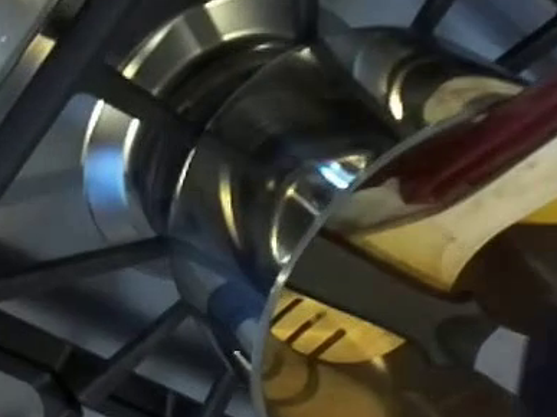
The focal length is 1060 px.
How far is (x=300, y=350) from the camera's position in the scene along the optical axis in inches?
19.39

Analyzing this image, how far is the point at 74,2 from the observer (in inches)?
15.60

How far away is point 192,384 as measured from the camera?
20.82 inches

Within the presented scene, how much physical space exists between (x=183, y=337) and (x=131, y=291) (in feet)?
0.12

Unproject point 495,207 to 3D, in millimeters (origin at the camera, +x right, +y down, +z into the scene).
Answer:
(76, 0, 413)

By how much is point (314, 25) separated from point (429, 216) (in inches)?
3.51

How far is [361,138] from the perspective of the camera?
39.9cm

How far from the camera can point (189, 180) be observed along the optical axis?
43.5 centimetres

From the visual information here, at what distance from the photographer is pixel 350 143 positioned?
39.9 cm

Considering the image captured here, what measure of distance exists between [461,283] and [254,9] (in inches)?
6.14

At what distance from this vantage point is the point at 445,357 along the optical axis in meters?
0.45

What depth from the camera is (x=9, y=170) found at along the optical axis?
15.83 inches

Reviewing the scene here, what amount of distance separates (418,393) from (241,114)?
15.2 centimetres

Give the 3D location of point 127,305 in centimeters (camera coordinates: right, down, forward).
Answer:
(-7.1, 4.6, 49.6)

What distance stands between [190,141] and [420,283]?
4.22 inches

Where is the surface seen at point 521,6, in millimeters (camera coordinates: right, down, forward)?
(103, -89, 503)

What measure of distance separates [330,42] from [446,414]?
169mm

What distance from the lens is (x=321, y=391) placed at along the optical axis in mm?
493
